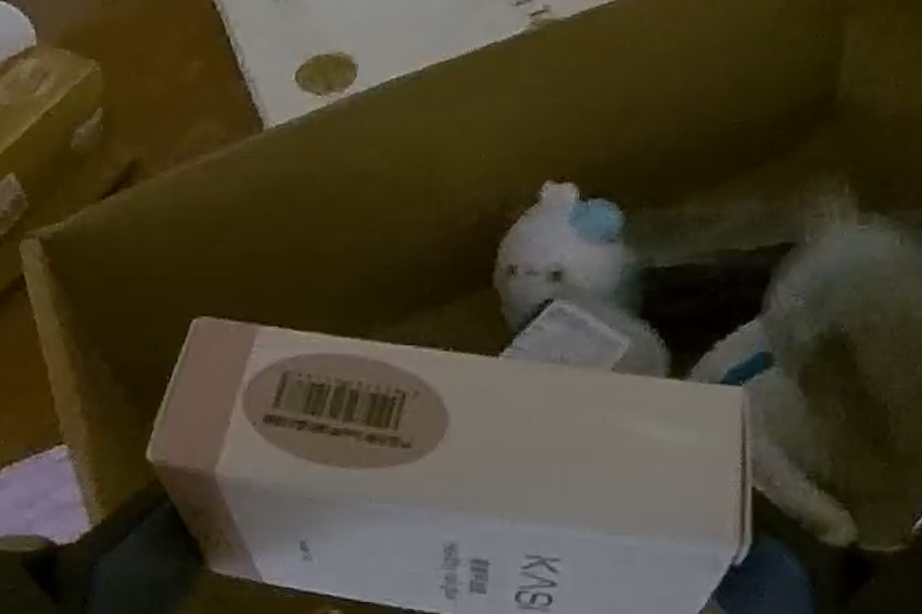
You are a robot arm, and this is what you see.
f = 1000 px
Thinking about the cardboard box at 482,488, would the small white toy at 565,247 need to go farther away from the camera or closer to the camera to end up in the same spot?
closer
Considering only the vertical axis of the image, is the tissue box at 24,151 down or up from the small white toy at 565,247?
up
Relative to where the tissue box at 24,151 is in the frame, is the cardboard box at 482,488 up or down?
down
